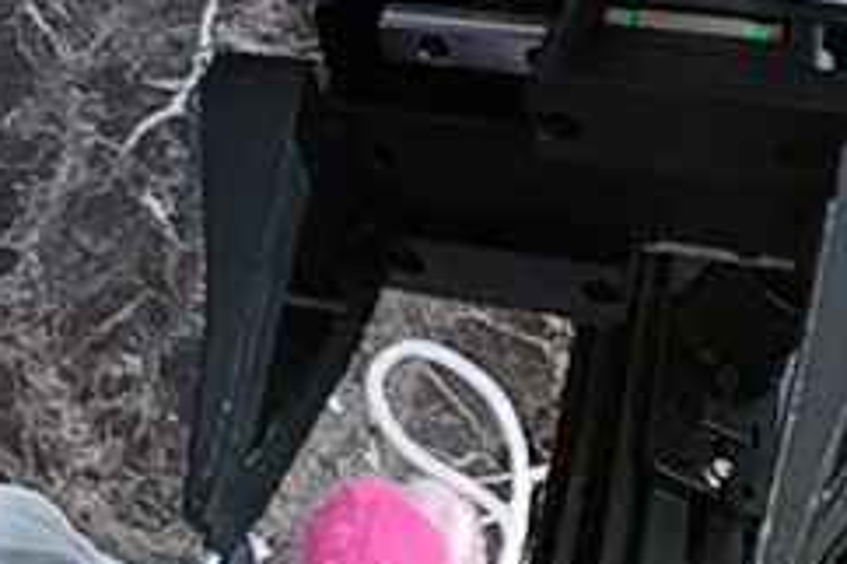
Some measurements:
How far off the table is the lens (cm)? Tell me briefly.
The camera is 37.0 cm above the table.
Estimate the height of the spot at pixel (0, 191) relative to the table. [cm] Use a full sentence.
Relative to the table, the height of the spot at pixel (0, 191) is 0.0 cm.
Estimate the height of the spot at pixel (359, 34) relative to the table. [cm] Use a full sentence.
Relative to the table, the height of the spot at pixel (359, 34) is 24.9 cm.
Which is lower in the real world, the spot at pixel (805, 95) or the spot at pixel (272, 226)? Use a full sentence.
Of the spot at pixel (805, 95) and the spot at pixel (272, 226), the spot at pixel (272, 226) is lower.
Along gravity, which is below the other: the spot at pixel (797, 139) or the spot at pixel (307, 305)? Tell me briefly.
The one that's lower is the spot at pixel (307, 305).
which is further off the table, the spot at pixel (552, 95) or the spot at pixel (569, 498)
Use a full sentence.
Of the spot at pixel (552, 95) and the spot at pixel (569, 498), the spot at pixel (552, 95) is higher.
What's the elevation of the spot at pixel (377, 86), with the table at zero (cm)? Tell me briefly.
The spot at pixel (377, 86) is 24.2 cm above the table.
